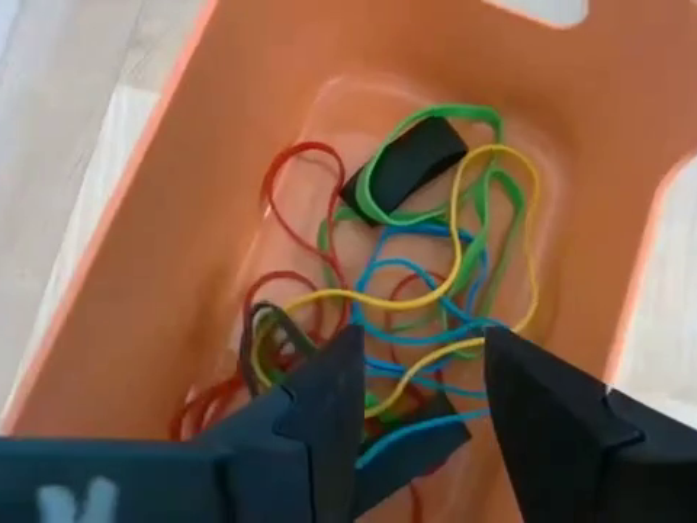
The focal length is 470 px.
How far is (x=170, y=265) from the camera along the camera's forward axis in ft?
0.469

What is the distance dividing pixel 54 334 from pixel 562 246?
168 millimetres

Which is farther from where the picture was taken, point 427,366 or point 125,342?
point 427,366

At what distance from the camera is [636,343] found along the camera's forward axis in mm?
187

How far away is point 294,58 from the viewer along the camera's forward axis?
0.168 m

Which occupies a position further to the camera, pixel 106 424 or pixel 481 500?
pixel 481 500

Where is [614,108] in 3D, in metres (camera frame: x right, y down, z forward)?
(0.092, -0.053, 0.158)

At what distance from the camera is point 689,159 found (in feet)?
0.450

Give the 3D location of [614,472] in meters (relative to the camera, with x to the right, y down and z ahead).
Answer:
(0.032, 0.026, 0.055)

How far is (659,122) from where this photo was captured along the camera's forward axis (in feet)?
0.475

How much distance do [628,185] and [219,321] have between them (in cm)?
15.4

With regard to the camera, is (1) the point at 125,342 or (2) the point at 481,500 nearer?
(1) the point at 125,342

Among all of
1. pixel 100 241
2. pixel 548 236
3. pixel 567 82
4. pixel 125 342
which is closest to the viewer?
pixel 100 241

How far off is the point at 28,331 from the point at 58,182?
5.9cm

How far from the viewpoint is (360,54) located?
0.185 m

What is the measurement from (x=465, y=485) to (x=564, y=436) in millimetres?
119

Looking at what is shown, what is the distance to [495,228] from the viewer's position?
18.5cm

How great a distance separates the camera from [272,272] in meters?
0.181

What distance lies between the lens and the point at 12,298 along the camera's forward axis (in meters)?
0.182

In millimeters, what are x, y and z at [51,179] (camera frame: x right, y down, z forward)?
(-117, -32, 190)

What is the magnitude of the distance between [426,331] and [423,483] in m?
0.055

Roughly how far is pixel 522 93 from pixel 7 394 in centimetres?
22.3

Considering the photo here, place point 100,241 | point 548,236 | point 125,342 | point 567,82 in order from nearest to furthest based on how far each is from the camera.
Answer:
point 100,241 → point 125,342 → point 567,82 → point 548,236
